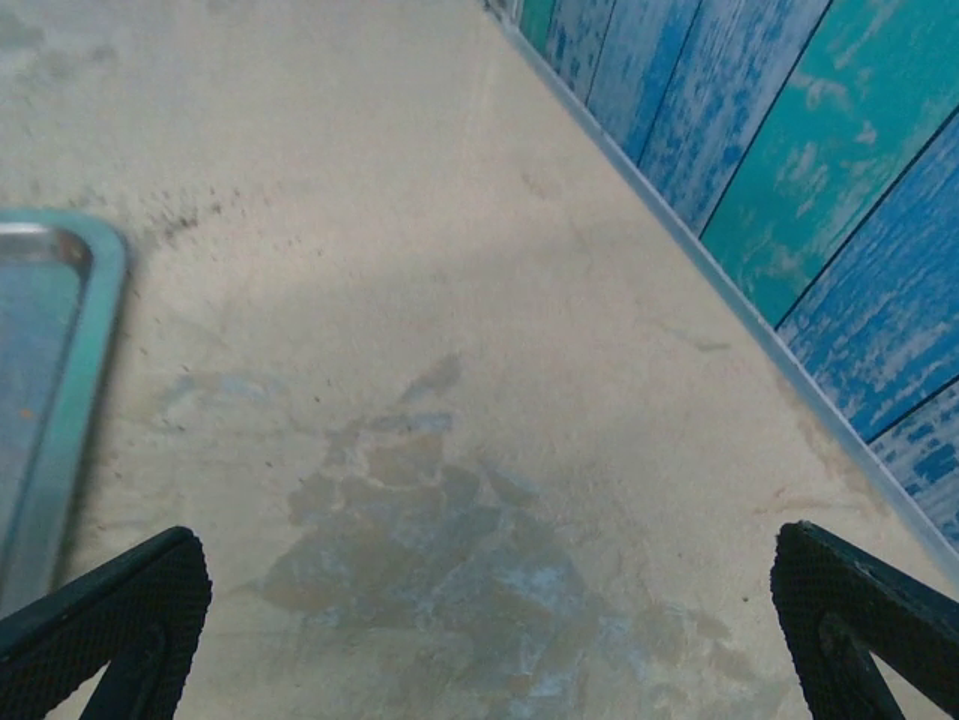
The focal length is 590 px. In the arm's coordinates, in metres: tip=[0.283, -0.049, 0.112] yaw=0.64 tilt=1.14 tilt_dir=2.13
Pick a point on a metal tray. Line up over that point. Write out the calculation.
Metal tray: pixel (62, 258)
Where the gripper would land: (434, 670)
Error right in the image ≈ -0.169 m
Error up in the image ≈ 0.152 m
Image right, in the arm's axes = (cos(yaw), sin(yaw)) = (cos(0.64), sin(0.64)) = (0.802, 0.597)
Image up, in the arm's axes = (-sin(yaw), cos(yaw)) = (-0.597, 0.802)
Move = error right * image right + error up * image up = -0.169 * (0.802, 0.597) + 0.152 * (-0.597, 0.802) = (-0.226, 0.021) m
New position = tip + move = (0.283, -0.049) + (-0.226, 0.021) = (0.057, -0.028) m
Length of the move = sqrt((-0.226)^2 + 0.021^2) = 0.227 m
Already lined up (within 0.02 m)? 0.227 >= 0.02, so no
